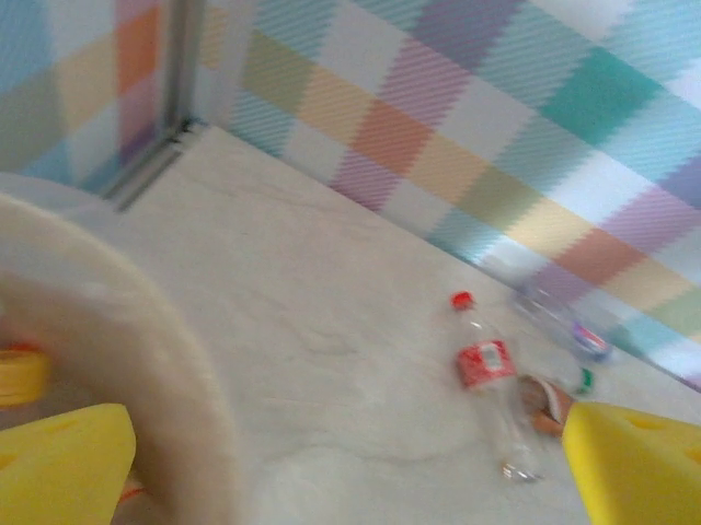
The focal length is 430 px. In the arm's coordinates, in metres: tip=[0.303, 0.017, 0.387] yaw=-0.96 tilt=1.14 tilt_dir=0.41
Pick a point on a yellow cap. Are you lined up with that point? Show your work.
Yellow cap: at (23, 369)
Spot straight below the gripper: below the picture
Offset right in the picture: about -0.096 m
Offset up in the picture: about 0.045 m
Picture right, in the arm's axes = (cos(yaw), sin(yaw)) = (cos(-0.96), sin(-0.96)) = (0.574, -0.819)
Picture up, in the arm's axes = (-sin(yaw), cos(yaw)) = (0.819, 0.574)
Move = offset right * picture right + offset up * picture up = -0.096 * (0.574, -0.819) + 0.045 * (0.819, 0.574) = (-0.018, 0.104) m
Goal = tip + move = (0.303, 0.017) + (-0.018, 0.104) = (0.285, 0.121) m
Distance to move = sqrt((-0.018)^2 + 0.104^2) = 0.106 m
Lined up (within 0.02 m)? 0.106 >= 0.02, so no
